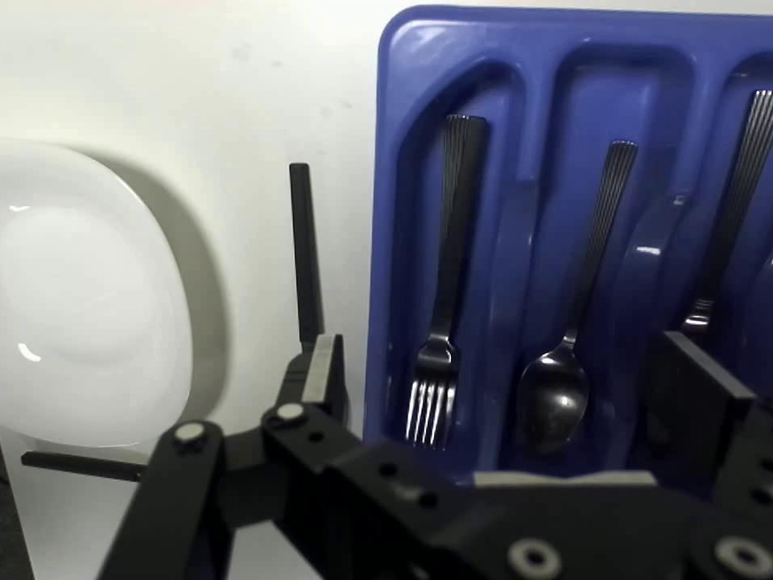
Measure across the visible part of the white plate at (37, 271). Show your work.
True span ≈ 21.3 cm
Edge pixels: (4, 140), (78, 444)
Span in pixels = √((78 − 4)² + (444 − 140)²) = 313 px
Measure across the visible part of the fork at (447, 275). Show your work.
True span ≈ 19.9 cm
Edge pixels: (425, 446), (469, 116)
Span in pixels = √((469 − 425)² + (446 − 116)²) = 333 px
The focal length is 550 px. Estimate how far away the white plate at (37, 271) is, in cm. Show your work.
Distance from the camera = focal length × true span ÷ span in pixels = 550 × 21.3 ÷ 313 = 37.4 cm
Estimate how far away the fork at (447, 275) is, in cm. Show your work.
Distance from the camera = focal length × true span ÷ span in pixels = 550 × 19.9 ÷ 333 = 32.9 cm
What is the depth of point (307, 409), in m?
0.116
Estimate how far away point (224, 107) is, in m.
0.319
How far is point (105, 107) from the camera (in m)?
0.334
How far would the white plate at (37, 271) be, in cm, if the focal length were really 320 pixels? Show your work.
Distance from the camera = focal length × true span ÷ span in pixels = 320 × 21.3 ÷ 313 = 21.8 cm
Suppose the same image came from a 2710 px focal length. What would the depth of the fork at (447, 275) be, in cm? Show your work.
Distance from the camera = focal length × true span ÷ span in pixels = 2710 × 19.9 ÷ 333 = 161.9 cm
